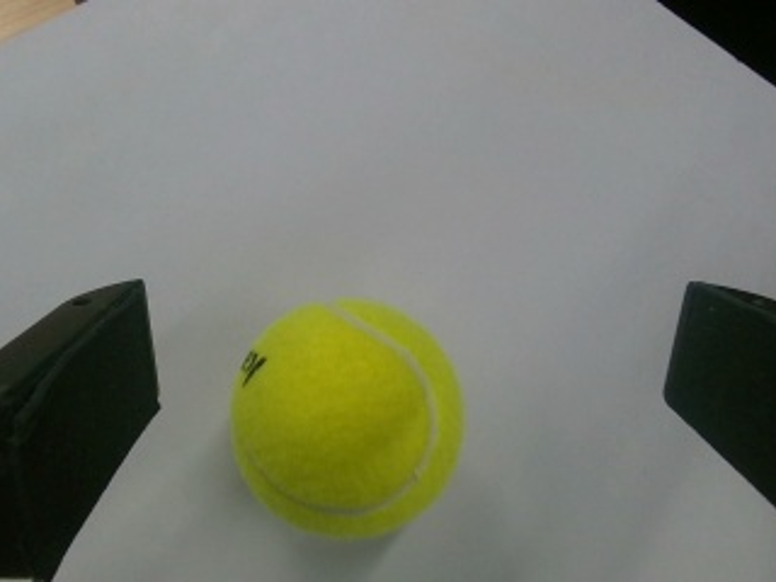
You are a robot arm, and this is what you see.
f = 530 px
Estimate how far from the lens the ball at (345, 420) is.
12.0 cm
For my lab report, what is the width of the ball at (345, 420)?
6.0 cm
